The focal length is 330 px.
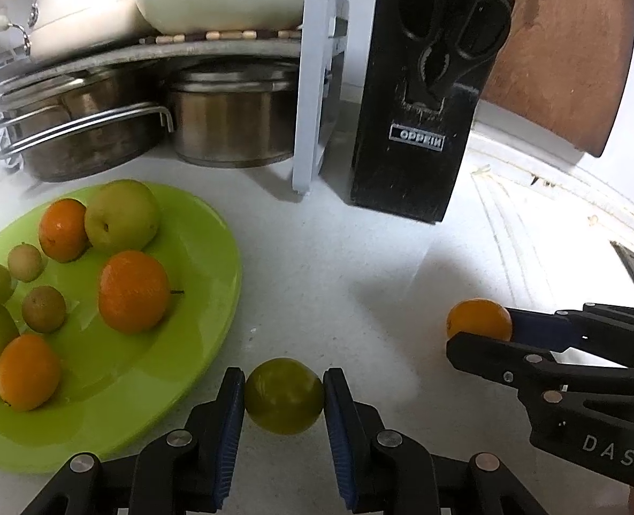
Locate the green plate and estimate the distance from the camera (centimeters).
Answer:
[201, 273], 17.3 centimeters

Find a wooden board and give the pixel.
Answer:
(555, 38)

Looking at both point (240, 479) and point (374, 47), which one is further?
point (374, 47)

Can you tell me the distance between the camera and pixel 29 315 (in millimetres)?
123

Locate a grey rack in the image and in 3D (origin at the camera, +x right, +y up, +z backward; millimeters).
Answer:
[313, 91], at (0, 108, -194)

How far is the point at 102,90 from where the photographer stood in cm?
23.3

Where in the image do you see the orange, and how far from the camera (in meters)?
[476,317], 0.147 meters

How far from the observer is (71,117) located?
0.739ft

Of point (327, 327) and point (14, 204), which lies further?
point (14, 204)

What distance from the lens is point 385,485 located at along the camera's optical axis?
62 mm

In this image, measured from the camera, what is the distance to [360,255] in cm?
22.6

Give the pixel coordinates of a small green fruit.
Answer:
(283, 402)

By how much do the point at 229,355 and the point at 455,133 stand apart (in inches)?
8.57

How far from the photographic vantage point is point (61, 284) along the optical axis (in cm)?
16.5

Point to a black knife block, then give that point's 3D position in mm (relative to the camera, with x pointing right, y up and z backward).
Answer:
(421, 107), at (78, 111, -217)

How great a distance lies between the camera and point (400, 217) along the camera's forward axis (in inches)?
10.61

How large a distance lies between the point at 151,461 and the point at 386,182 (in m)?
0.240

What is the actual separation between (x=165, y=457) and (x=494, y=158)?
0.461m

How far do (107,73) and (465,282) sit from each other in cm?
34.9

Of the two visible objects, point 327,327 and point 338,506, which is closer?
point 338,506

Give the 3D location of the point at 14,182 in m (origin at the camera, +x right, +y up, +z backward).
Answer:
(-0.368, 0.109, -0.272)

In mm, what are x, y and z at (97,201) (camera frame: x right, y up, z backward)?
(-129, 37, -164)

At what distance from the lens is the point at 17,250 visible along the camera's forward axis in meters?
0.151
